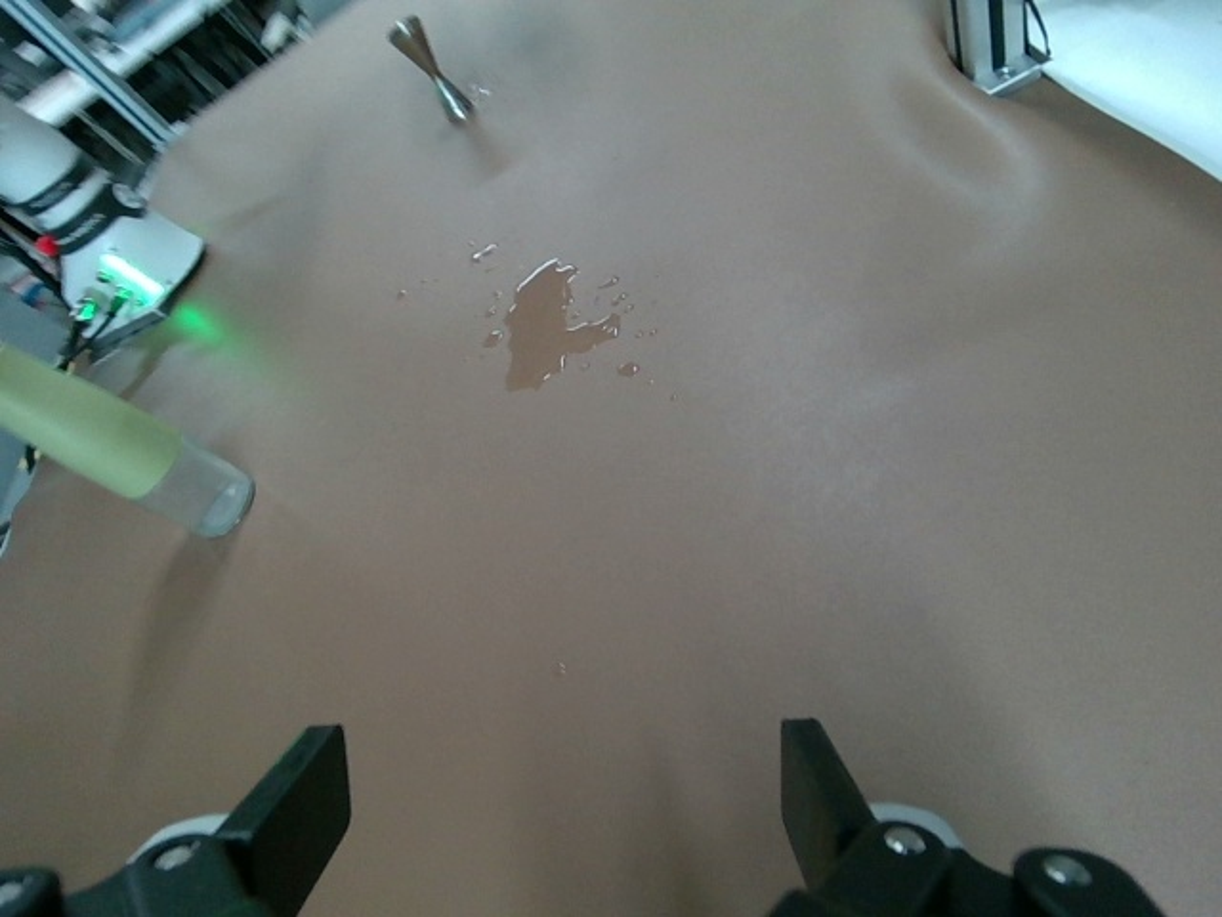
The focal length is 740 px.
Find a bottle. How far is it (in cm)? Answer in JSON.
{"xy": [83, 425], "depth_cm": 58.7}
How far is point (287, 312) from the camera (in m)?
0.892
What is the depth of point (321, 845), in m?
0.137
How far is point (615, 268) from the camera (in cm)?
64.5
